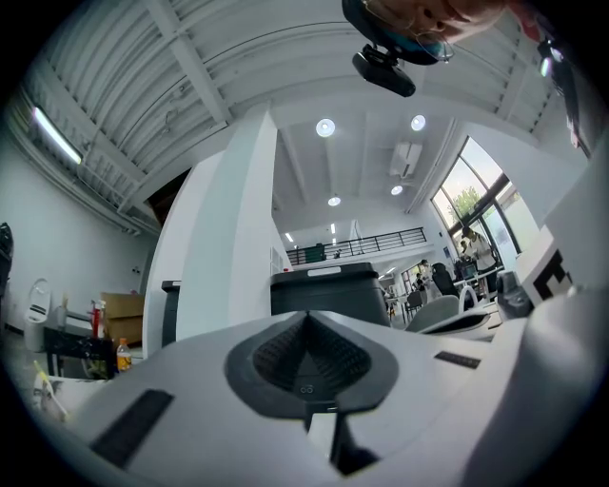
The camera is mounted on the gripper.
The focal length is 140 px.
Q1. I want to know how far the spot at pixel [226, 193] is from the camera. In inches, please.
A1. The depth is 18in.

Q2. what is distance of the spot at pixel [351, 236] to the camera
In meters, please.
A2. About 6.41m.

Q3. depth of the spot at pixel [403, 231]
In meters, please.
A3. Roughly 5.66m.

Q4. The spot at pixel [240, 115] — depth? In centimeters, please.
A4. Roughly 108cm from the viewpoint.

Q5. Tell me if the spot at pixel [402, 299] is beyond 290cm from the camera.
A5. yes

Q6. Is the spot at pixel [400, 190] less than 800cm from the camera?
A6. yes

